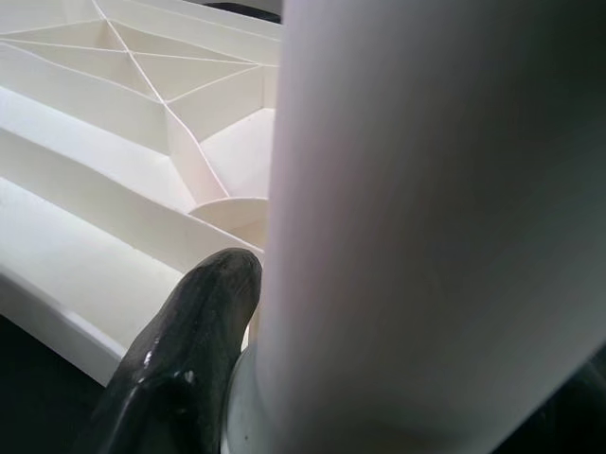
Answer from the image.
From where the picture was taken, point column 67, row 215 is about 16.0 cm away.
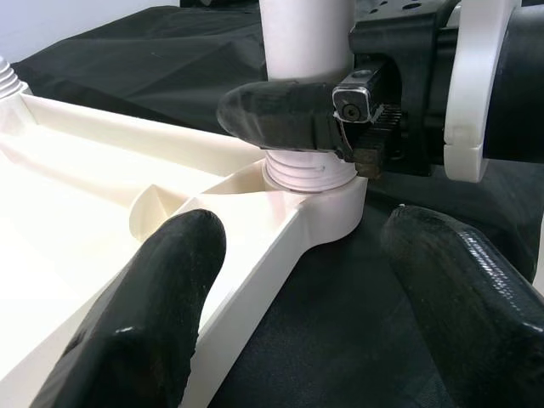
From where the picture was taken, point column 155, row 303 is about 6.1 cm away.
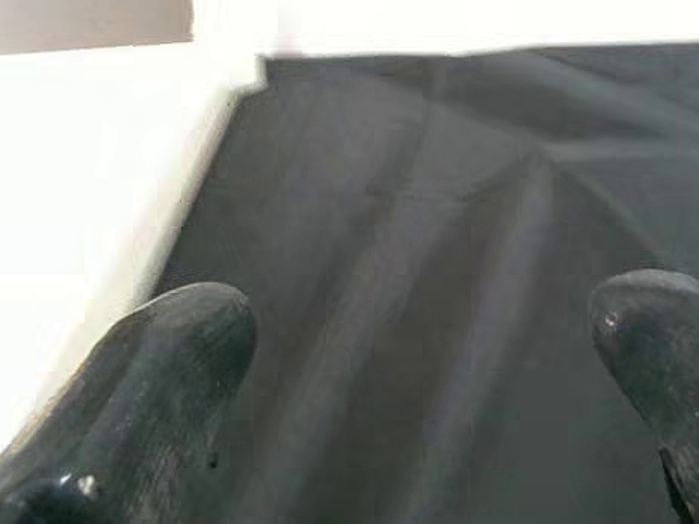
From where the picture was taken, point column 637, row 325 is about 8.5 cm away.
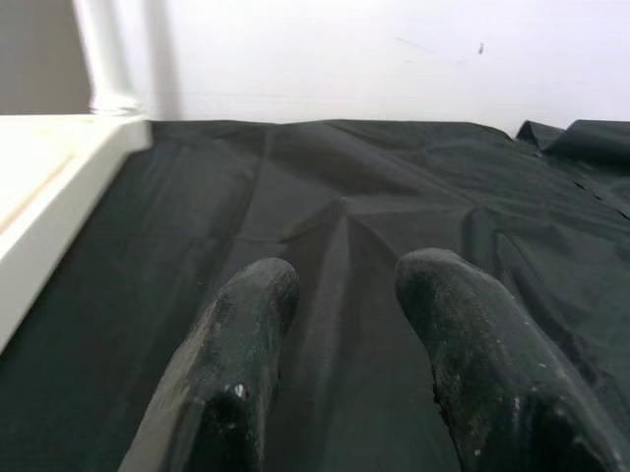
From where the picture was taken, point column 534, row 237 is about 26.2 cm away.
